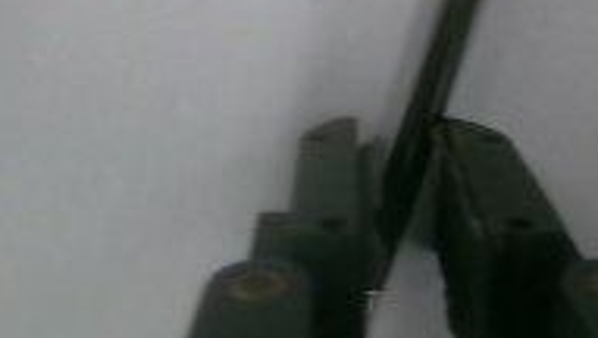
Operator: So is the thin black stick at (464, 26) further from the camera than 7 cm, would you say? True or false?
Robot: True
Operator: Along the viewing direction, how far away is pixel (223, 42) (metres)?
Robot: Approx. 0.106 m
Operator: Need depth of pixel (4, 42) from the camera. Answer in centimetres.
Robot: Approx. 10.6 cm
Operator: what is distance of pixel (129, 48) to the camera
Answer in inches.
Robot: Approx. 4.2 in
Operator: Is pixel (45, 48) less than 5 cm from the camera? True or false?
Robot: False
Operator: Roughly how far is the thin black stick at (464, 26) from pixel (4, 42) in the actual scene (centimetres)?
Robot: Approx. 7.2 cm
